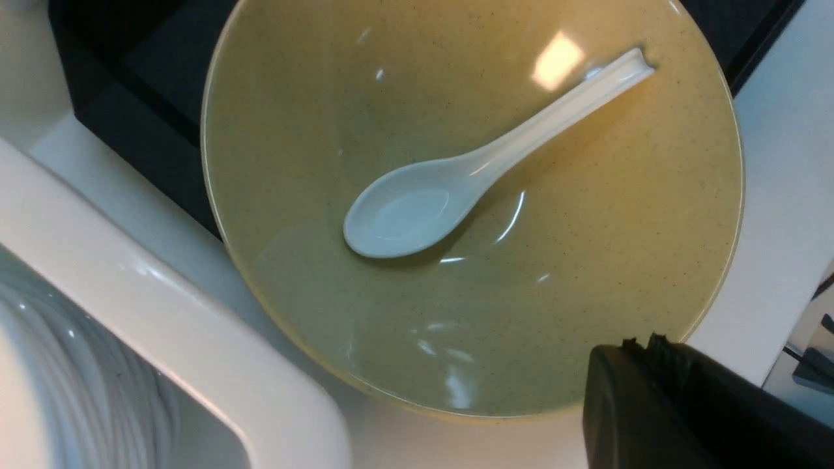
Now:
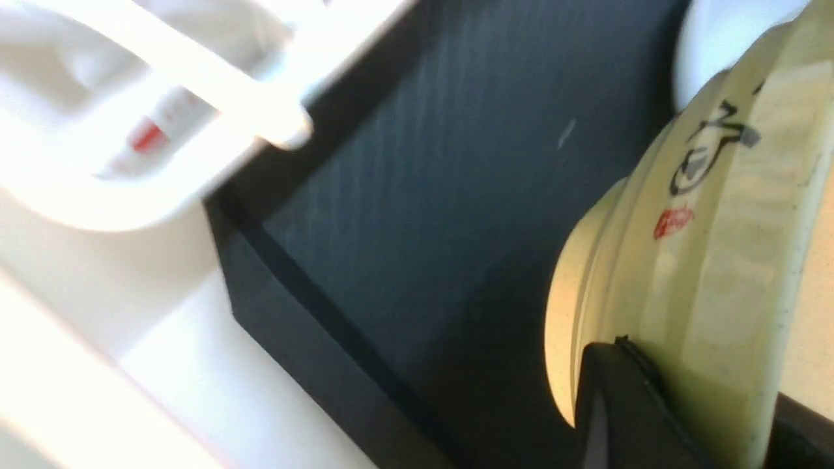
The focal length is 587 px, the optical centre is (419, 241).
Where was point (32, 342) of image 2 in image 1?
out of view
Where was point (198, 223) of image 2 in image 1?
[46, 65]
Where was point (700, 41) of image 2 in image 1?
out of view
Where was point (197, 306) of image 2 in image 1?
[49, 143]
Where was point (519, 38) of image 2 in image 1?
out of view
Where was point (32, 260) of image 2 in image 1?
out of view
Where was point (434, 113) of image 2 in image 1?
out of view
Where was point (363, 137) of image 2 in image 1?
out of view
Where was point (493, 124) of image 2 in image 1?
out of view
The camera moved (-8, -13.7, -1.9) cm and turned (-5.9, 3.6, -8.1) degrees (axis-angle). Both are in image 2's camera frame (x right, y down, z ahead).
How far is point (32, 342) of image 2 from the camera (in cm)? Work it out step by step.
In image 1: out of view, so can't triangulate
Estimated depth ~ 27.0 cm
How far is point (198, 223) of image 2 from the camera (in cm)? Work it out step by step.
In image 1: (46, 65)
Lens distortion: small
Corrected for the turn = (46, 65) rotated by (5.9, -3.6, 8.1) degrees = (10, -72)
Shift in y = -72 - 223 = -295 px
Pixels from centre = -72 - 241 = -313 px
Depth = (focal length * move down - pixels from centre * move ahead) / shift = (587 * (-13.7) - (-313) * (-1.9)) / (-295) = (-8041.9 - 594.7) / (-295) = -8636.6 / (-295) = 29.3 cm
